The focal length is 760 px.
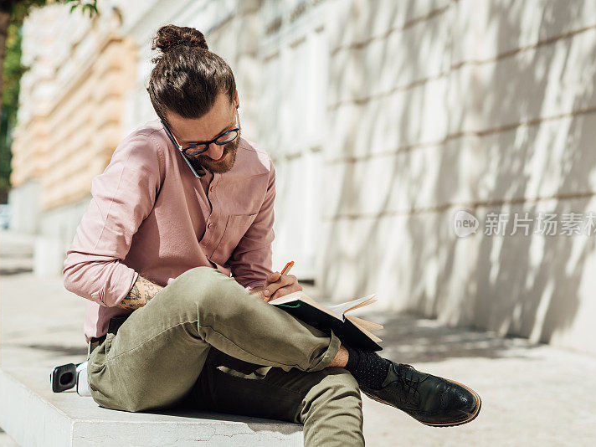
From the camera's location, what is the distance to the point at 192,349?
240cm

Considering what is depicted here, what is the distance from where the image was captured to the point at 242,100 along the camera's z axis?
41.8 ft

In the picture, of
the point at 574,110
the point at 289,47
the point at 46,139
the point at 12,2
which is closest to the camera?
the point at 12,2

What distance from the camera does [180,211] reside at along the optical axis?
272cm

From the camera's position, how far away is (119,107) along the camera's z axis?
20137mm

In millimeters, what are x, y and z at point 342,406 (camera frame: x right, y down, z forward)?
(142, 580, 2391)

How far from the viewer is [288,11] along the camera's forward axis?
11728mm

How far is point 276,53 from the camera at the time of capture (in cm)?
1219

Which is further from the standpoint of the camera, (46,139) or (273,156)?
(46,139)

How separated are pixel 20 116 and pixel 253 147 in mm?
39364

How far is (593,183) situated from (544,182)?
57 centimetres

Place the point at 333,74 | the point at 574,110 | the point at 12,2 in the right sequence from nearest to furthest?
the point at 12,2 → the point at 574,110 → the point at 333,74

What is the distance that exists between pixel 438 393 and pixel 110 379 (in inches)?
43.9

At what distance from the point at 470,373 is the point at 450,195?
2816 mm

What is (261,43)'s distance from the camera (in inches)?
502

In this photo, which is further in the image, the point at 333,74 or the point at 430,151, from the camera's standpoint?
the point at 333,74

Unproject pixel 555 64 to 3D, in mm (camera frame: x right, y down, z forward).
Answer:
(2245, -1391, 6566)

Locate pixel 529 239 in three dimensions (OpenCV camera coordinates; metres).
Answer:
(2.08, 0.15, 6.76)

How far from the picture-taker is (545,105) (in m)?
6.67

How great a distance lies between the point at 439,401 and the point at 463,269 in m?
5.21

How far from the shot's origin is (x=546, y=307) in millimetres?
6559

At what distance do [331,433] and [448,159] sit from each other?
5.89 metres

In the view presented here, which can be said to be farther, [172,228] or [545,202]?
[545,202]
